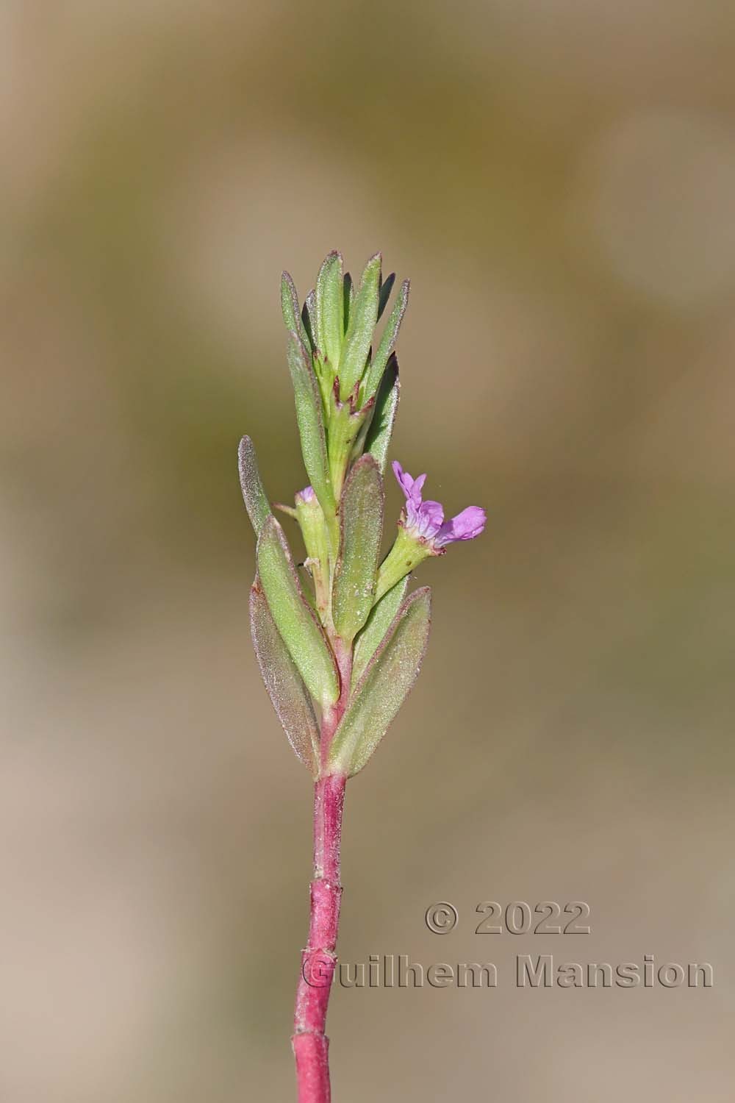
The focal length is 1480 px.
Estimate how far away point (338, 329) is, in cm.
8.7
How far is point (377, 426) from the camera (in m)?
0.088
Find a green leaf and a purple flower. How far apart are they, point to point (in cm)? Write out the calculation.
Green leaf: pixel (284, 682), depth ≈ 8.3 cm
Purple flower: pixel (434, 514), depth ≈ 8.8 cm
Difference across the image ≈ 1.3 cm
Depth difference = 8.8 - 8.3 = 0.5 cm
Distance = √(difference across the image² + depth difference²) = √(1.3² + 0.5²) = 1.4 cm
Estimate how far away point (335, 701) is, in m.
0.082
